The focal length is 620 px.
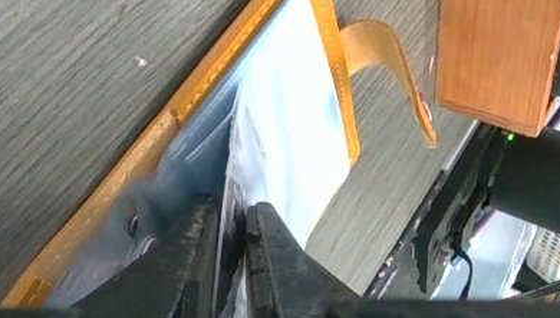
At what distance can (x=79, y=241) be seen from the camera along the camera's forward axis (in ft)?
0.406

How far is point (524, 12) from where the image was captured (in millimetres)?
243

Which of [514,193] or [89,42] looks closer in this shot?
[89,42]

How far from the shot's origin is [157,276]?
0.090 meters

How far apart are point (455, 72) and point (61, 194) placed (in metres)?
0.211

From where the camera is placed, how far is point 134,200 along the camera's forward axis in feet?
0.431

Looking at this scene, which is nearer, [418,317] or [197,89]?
[418,317]

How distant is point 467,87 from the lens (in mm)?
288

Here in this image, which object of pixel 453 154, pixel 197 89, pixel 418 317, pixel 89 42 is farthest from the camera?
pixel 453 154

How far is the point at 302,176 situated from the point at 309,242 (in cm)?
5.2

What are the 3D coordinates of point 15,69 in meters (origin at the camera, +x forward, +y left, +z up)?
(0.100, 0.044, 0.015)

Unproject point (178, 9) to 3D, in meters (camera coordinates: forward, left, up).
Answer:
(0.128, 0.021, 0.031)

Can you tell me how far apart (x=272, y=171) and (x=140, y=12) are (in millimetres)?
66

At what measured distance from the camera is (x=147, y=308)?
3.06 inches

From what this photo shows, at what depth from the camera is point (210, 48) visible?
14.2cm

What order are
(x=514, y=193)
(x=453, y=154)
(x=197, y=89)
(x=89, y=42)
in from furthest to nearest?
(x=514, y=193), (x=453, y=154), (x=197, y=89), (x=89, y=42)

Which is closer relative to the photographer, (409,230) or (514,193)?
(409,230)

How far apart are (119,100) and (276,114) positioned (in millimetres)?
51

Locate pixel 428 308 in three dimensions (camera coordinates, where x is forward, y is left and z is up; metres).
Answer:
(0.035, -0.008, -0.008)

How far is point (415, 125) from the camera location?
295 mm

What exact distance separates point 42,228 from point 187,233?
0.030 metres

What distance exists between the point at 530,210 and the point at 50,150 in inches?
13.84

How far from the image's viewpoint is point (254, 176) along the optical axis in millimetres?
157
